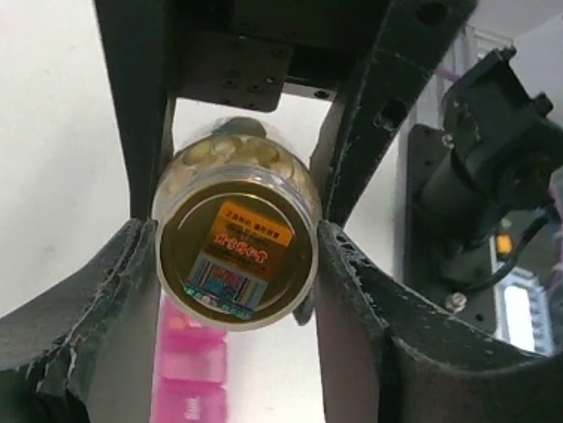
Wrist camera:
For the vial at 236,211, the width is 4cm.
